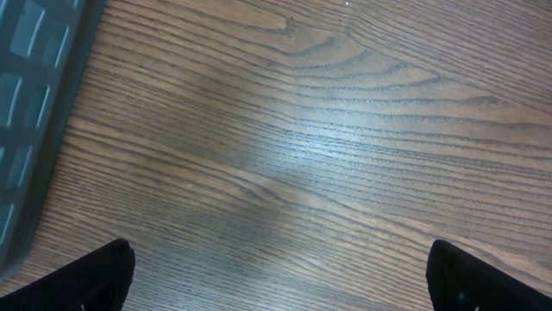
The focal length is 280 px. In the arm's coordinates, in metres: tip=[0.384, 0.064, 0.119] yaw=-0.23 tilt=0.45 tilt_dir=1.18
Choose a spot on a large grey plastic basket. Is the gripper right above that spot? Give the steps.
Large grey plastic basket: at (47, 26)
Where the gripper would land: (263, 196)
Error right in the image ≈ -0.117 m
Error up in the image ≈ 0.099 m
Image right, in the arm's axes = (cos(yaw), sin(yaw)) = (cos(-0.23), sin(-0.23)) = (0.974, -0.228)
Image up, in the arm's axes = (-sin(yaw), cos(yaw)) = (0.228, 0.974)
Move = error right × image right + error up × image up = -0.117 × (0.974, -0.228) + 0.099 × (0.228, 0.974) = (-0.091, 0.123) m
Goal = tip + move = (0.384, 0.064) + (-0.091, 0.123) = (0.293, 0.187) m
Length of the move = √((-0.091)² + 0.123²) = 0.153 m
Lined up (within 0.02 m)? 0.153 ≥ 0.02, so no
